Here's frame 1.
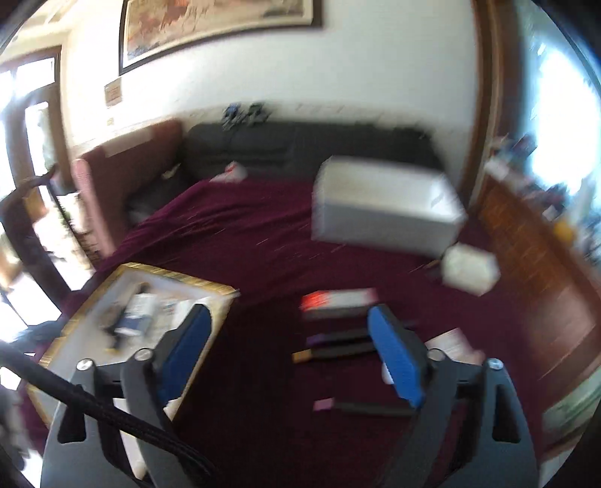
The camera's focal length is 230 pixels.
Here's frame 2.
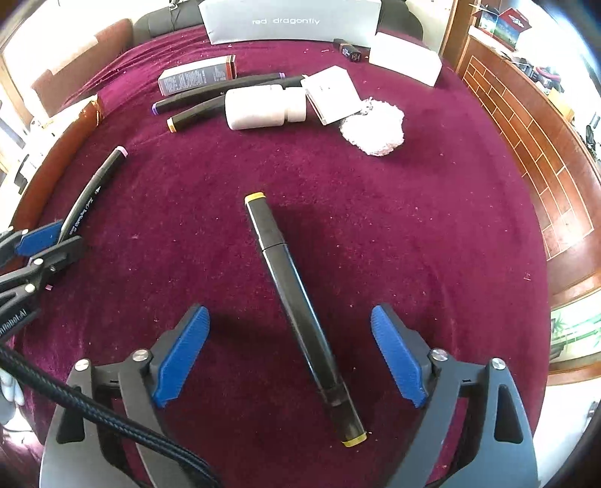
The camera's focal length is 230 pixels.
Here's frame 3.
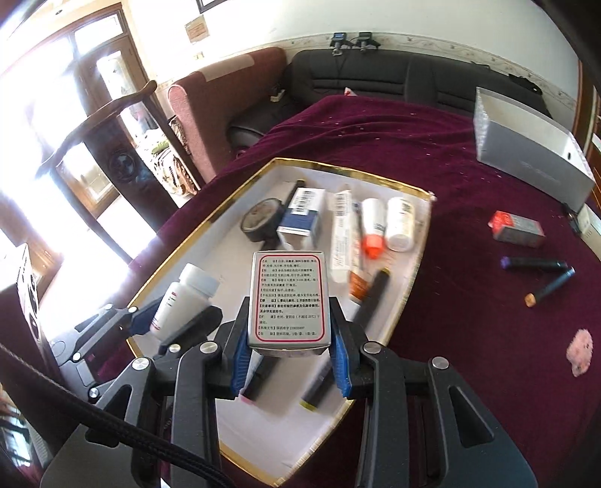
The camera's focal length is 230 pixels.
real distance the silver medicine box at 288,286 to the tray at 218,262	0.192 meters
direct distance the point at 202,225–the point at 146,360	0.220 meters
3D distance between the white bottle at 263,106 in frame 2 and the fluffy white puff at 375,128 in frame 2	0.084 meters
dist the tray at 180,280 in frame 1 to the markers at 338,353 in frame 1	0.255 meters
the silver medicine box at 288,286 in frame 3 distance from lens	0.100 meters
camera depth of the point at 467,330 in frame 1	0.266 meters
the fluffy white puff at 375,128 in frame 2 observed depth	0.142 meters
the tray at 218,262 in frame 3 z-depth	0.273 meters
